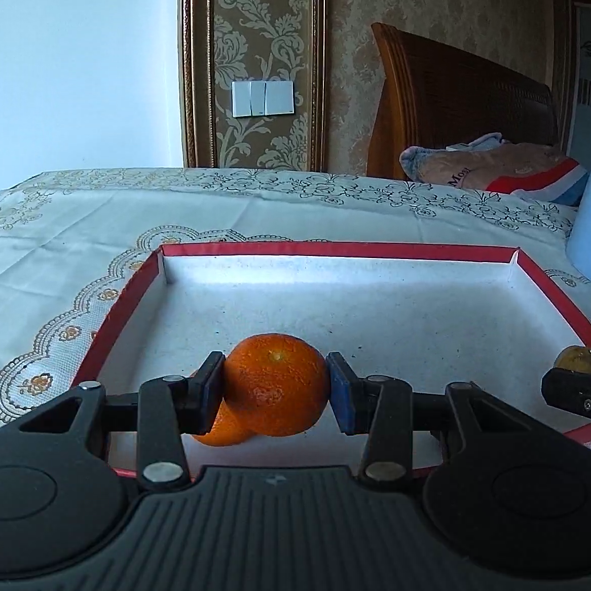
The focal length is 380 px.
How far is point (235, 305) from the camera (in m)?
0.281
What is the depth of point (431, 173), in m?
1.006
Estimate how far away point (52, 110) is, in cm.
69.3
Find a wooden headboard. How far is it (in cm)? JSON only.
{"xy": [444, 95], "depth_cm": 116.8}
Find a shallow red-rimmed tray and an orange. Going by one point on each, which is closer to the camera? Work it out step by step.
Shallow red-rimmed tray: pixel (430, 315), depth: about 26.7 cm
Orange: pixel (278, 381), depth: about 12.8 cm
Depths: 12.8 < 26.7
Answer: orange
